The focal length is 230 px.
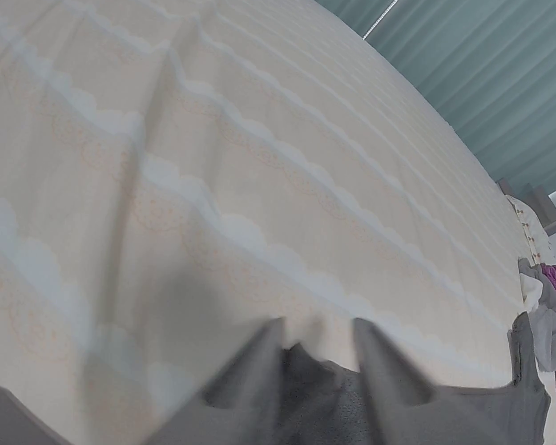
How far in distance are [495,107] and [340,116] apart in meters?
1.44

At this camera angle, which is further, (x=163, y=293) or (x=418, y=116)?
(x=418, y=116)

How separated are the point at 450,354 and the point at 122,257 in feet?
0.81

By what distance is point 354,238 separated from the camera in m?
0.16

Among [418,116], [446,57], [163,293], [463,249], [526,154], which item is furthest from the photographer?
[526,154]

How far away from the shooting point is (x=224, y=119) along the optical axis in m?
0.15

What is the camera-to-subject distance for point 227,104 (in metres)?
0.16

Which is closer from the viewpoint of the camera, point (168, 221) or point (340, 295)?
point (168, 221)

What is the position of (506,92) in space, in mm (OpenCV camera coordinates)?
(1262, -734, 780)

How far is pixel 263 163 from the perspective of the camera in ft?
0.50

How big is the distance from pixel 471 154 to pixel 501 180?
84.7 cm

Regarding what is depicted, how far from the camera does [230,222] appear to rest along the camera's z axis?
4.81 inches

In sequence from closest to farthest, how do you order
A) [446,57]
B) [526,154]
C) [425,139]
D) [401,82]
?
1. [425,139]
2. [401,82]
3. [446,57]
4. [526,154]

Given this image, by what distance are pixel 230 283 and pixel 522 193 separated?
2.13 metres

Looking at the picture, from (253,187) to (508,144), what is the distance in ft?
5.76

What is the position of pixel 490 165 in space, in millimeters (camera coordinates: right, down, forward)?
(1424, -374, 1125)

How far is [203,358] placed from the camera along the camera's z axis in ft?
0.29

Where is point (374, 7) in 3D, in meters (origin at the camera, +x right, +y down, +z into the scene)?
(0.451, -1.110, 0.827)

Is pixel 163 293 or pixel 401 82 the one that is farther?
pixel 401 82

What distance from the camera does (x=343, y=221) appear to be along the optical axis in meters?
0.16

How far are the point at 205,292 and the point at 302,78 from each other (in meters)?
0.25

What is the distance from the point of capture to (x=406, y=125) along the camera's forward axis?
0.37 meters

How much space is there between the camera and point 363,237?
0.17 m
